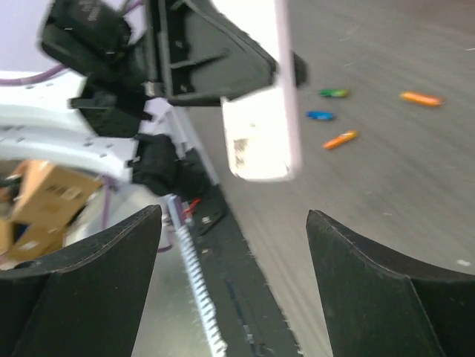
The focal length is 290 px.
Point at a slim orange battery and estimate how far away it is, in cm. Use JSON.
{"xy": [352, 134], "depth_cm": 37.6}
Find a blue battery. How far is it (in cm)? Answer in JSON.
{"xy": [317, 115], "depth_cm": 42.3}
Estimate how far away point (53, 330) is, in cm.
6.5
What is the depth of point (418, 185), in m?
0.31
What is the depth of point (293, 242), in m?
0.39
